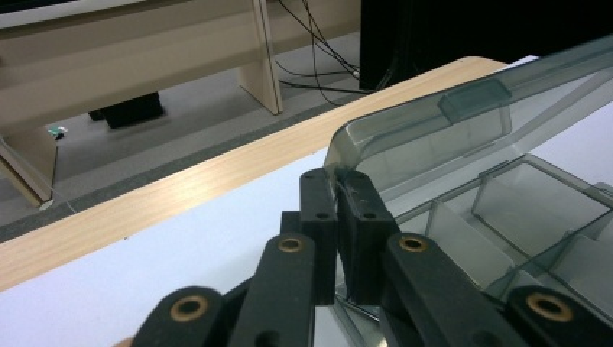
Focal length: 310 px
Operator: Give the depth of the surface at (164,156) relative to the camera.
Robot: 156.6cm
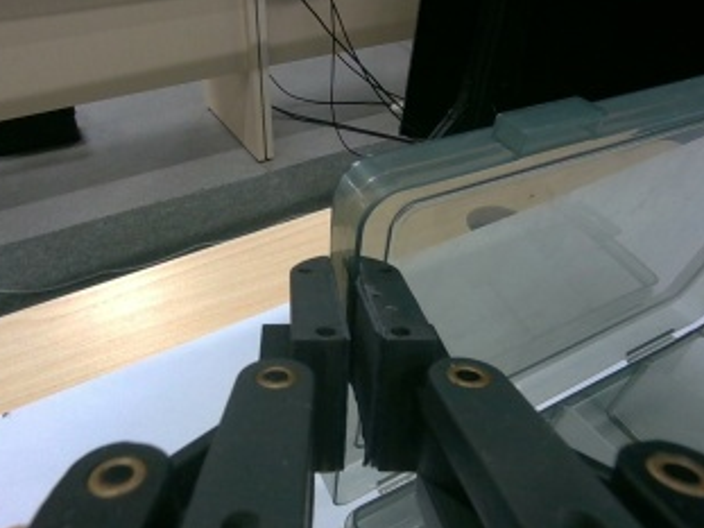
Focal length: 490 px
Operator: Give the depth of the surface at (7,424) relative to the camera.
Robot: 22.1cm
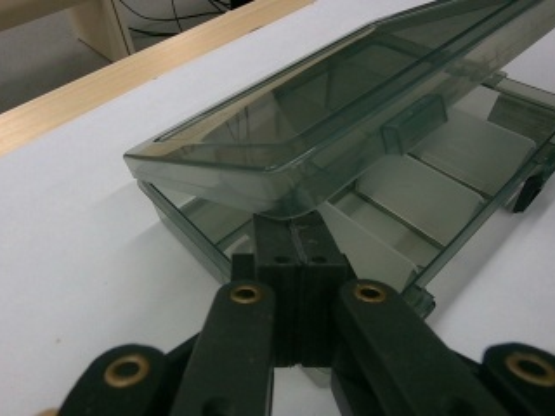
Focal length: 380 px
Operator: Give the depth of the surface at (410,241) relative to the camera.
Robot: 19.7cm
